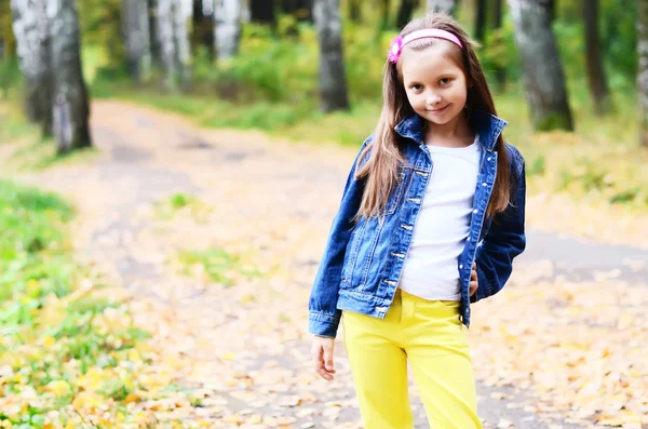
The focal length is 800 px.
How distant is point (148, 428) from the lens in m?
4.14

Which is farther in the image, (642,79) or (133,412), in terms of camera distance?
(642,79)

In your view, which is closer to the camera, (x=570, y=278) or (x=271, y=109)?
(x=570, y=278)

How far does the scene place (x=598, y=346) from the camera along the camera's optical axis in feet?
17.6

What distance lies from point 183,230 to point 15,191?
2.74m

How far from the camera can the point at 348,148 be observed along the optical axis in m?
15.8

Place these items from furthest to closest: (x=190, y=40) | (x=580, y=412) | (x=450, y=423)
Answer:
1. (x=190, y=40)
2. (x=580, y=412)
3. (x=450, y=423)

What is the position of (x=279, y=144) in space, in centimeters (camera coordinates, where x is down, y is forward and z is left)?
(-157, 1783, 100)

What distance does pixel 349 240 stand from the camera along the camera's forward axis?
288cm

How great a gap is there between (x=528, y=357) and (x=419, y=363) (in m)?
2.92

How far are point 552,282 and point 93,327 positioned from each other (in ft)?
12.8

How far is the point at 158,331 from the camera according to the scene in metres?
6.04

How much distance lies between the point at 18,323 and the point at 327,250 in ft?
11.8

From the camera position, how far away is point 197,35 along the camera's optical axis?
36.5 metres

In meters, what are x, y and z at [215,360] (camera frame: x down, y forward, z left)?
(1.02, 5.58, 0.76)

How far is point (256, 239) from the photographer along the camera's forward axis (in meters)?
9.20

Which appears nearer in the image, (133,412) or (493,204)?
(493,204)

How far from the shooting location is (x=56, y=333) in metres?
5.44

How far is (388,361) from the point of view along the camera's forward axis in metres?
2.77

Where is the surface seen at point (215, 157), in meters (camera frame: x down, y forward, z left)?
(-1.17, 16.23, 2.21)

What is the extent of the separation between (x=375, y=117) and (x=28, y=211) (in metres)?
9.60

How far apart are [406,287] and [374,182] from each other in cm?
39

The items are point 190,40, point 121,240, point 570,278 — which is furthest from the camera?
point 190,40
